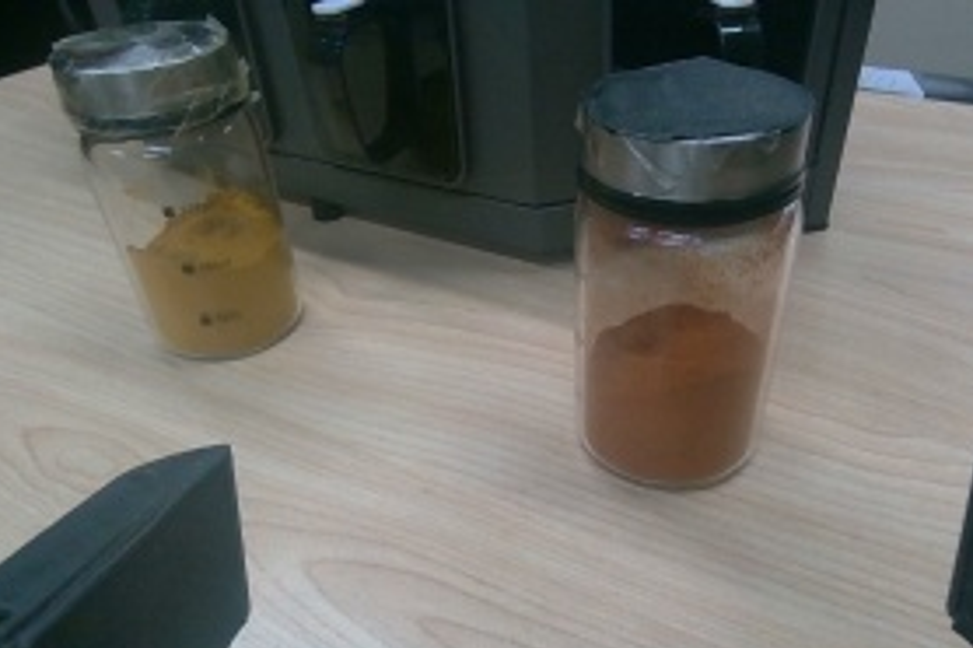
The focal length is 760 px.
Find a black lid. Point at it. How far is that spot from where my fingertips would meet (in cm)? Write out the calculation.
Where the fingertips would meet: pixel (591, 465), depth ≈ 11.2 cm
Black lid: pixel (694, 134), depth ≈ 19.0 cm
Forward = object depth − fingertip depth = 19.0 − 11.2 = 7.8 cm
Right of the fingertips ≈ 3.2 cm
Down from the fingertips ≈ -7.8 cm
Distance = √(forward² + right² + down²) = √(7.8² + 3.2² + (-7.8)²) = 11.5 cm
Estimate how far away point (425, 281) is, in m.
0.37
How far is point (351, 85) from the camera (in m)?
0.35
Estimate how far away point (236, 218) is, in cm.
30.0
